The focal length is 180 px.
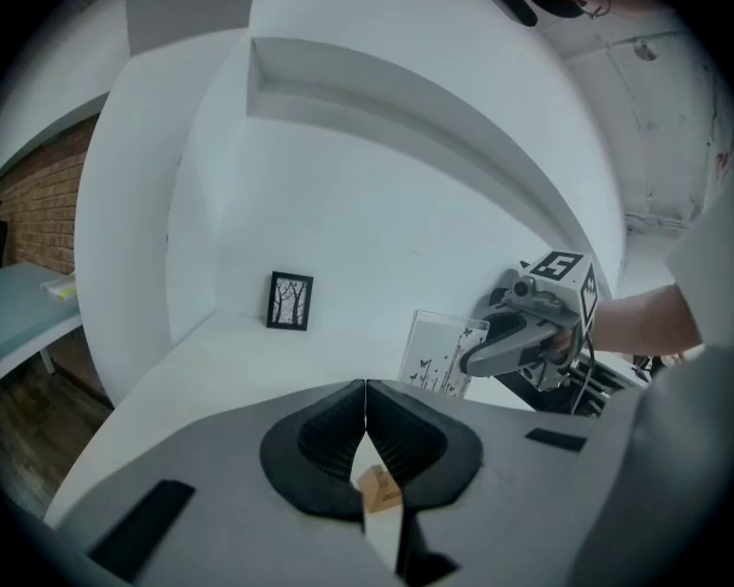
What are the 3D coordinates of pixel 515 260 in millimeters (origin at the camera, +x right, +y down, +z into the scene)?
(696, -150, 708)

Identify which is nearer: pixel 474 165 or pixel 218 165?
pixel 218 165

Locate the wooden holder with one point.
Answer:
[379,491]

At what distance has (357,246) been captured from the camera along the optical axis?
0.506 meters

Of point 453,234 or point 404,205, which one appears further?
point 453,234

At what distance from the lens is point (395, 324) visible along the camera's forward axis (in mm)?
611

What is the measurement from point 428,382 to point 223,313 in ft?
1.787

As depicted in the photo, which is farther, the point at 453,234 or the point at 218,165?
the point at 453,234

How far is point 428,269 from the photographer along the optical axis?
1.930 feet

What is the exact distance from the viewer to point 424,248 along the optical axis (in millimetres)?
565

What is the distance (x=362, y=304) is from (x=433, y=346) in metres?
0.423

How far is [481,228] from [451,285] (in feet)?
0.835

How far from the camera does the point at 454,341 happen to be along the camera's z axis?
0.478 ft

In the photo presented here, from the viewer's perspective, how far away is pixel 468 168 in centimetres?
52.7

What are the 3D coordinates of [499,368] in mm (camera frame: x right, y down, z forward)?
(121, 69, 139)

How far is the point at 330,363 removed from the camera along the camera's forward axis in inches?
15.34

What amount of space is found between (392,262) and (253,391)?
18.66 inches

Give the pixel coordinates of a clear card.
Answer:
(438, 352)

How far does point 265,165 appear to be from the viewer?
37.9cm
